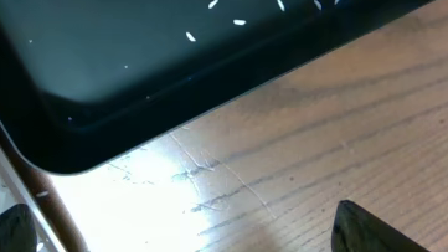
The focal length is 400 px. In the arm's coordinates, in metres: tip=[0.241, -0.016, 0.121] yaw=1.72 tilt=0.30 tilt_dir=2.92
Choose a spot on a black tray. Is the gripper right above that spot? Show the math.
Black tray: pixel (60, 26)
Spot straight below the gripper: (153, 133)
Error right in the picture ≈ -0.048 m
Error up in the picture ≈ 0.051 m
Picture right, in the arm's axes = (cos(yaw), sin(yaw)) = (cos(1.72), sin(1.72)) = (-0.149, 0.989)
Picture up, in the arm's axes = (-sin(yaw), cos(yaw)) = (-0.989, -0.149)
Move = error right × picture right + error up × picture up = -0.048 × (-0.149, 0.989) + 0.051 × (-0.989, -0.149) = (-0.043, -0.055) m
Goal = tip + move = (0.241, -0.016) + (-0.043, -0.055) = (0.198, -0.071) m
Length of the move = √((-0.043)² + (-0.055)²) = 0.070 m
Lined up (within 0.02 m)? 0.070 ≥ 0.02, so no
